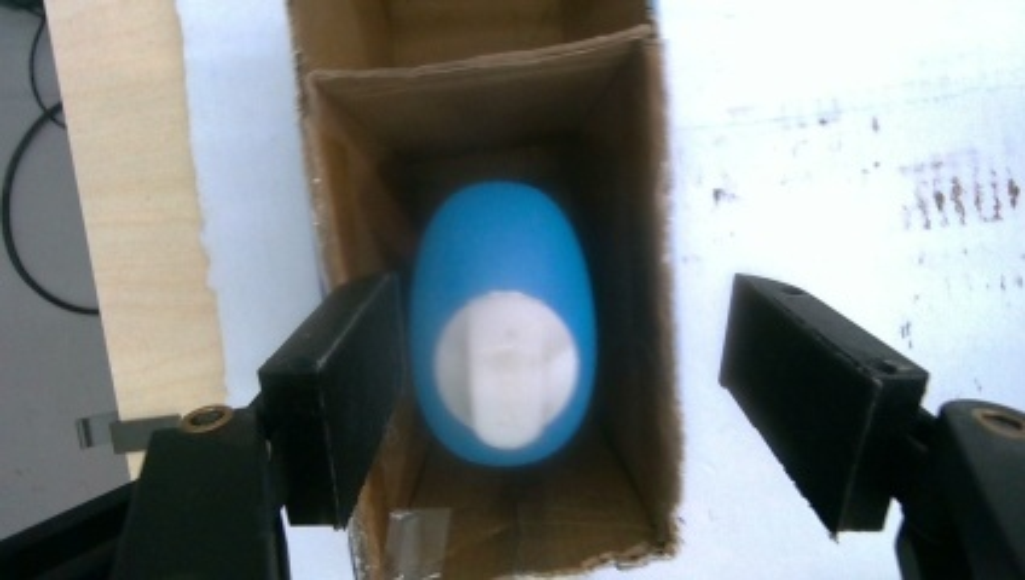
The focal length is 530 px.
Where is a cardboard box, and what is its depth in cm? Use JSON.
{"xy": [465, 90], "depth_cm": 16.3}
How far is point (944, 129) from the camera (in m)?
0.31
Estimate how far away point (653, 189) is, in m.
0.15
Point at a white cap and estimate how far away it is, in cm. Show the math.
Location: (506, 356)
Opposite edges: (456, 314), (557, 415)
Apparent size = √((557 − 456)² + (415 − 314)²) = 143 px
True size ≈ 3.5 cm
Depth = focal length × true size ÷ apparent size = 530 × 3.5 ÷ 143 = 13.0 cm
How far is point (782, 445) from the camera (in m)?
0.09
